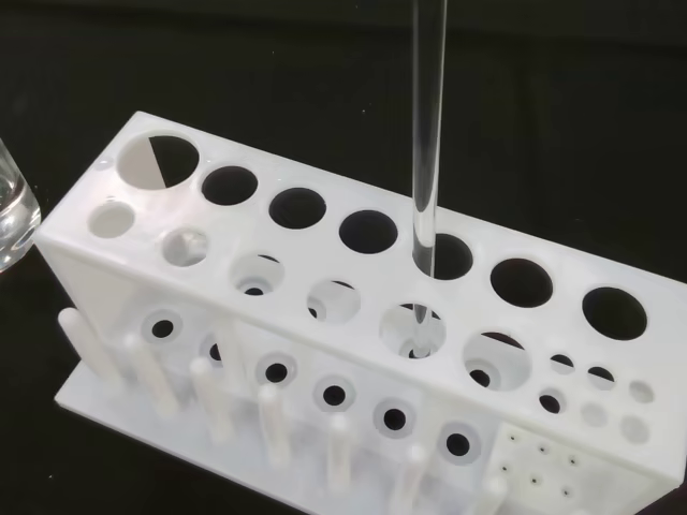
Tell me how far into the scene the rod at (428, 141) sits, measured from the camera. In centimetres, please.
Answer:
19.1 centimetres
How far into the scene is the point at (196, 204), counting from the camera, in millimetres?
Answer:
244 millimetres
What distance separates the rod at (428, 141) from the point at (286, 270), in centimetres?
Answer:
7.0 centimetres
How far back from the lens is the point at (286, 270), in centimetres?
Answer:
22.8 centimetres
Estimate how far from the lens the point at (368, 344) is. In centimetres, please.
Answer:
21.1 centimetres
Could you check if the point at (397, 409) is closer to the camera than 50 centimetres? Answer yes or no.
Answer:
yes
